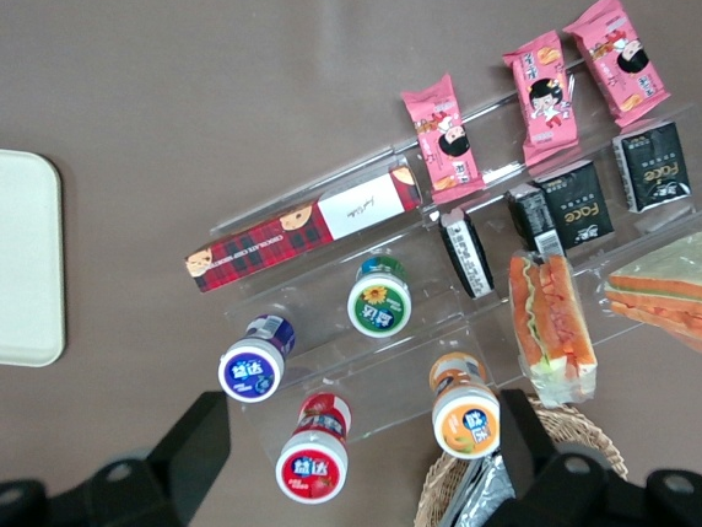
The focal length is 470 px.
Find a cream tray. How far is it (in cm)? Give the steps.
Location: (26, 257)
Edges: (33, 154), (33, 366)
Size in pixels = 366 - 154 = 212 px
Physical size ≈ 26.8 cm
Distance from the camera = focal length × physical size / size in pixels = 470 × 26.8 / 212 = 59.4 cm
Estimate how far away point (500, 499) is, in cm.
55.5
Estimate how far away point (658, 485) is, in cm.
9.0
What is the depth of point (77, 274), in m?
0.577
